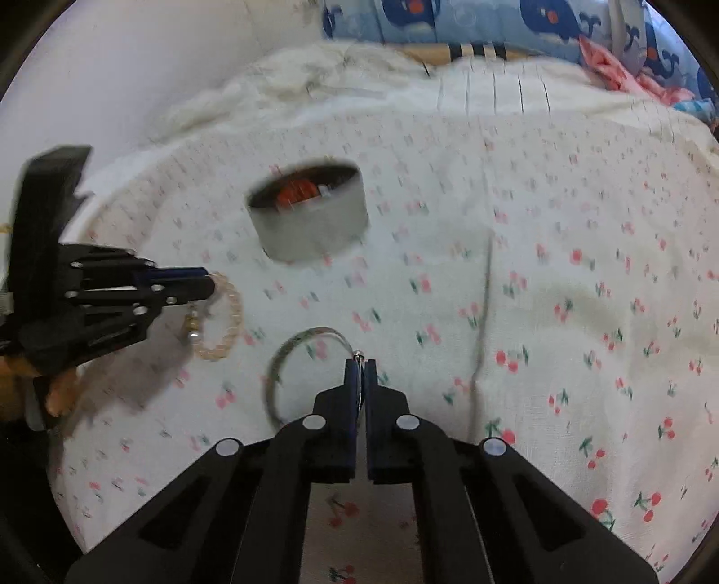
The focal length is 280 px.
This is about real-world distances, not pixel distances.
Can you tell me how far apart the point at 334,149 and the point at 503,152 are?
0.22m

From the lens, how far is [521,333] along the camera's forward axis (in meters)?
0.11

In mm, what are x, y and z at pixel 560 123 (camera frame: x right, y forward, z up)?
(290, 260, 258)

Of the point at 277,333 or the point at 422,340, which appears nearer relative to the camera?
the point at 422,340

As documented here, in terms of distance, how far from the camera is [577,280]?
0.402 feet

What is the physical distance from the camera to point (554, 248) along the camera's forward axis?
0.14 meters

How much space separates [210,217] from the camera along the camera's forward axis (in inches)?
11.35

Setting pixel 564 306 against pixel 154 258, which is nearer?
pixel 564 306

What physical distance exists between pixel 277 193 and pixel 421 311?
0.569 ft

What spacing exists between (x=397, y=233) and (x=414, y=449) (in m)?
0.16

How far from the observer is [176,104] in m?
0.48

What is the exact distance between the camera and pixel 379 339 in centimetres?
14.4

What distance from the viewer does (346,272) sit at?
7.01 inches

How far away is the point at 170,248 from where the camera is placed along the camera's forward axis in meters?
0.28

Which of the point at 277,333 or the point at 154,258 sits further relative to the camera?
the point at 154,258

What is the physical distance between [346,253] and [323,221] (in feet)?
0.11

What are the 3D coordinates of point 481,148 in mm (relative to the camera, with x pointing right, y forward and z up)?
(133, 253, 169)

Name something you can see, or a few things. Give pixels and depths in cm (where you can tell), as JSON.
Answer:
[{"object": "whale-print pillow", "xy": [472, 22]}, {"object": "bracelet", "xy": [236, 315]}, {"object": "thin silver bangle", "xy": [278, 359]}, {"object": "cherry-print sheet", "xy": [561, 269], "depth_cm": 12.9}, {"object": "wall", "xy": [135, 67]}]
